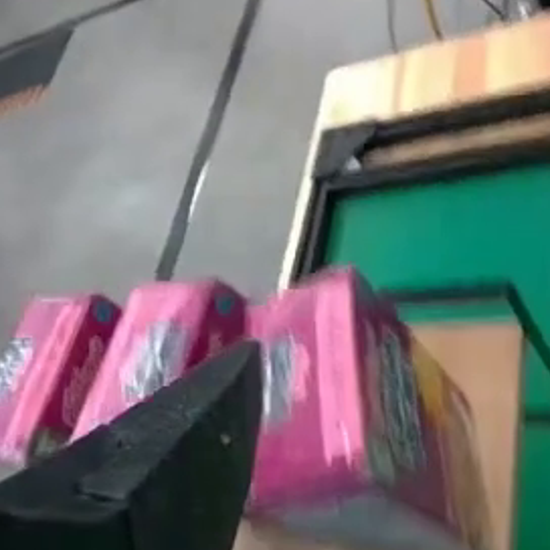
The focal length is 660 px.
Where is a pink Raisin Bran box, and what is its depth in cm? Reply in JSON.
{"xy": [21, 423], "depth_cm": 24.6}
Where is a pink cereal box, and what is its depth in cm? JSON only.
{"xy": [369, 482], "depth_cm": 18.0}
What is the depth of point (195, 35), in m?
2.652
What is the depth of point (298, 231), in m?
0.589
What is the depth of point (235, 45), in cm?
247.7
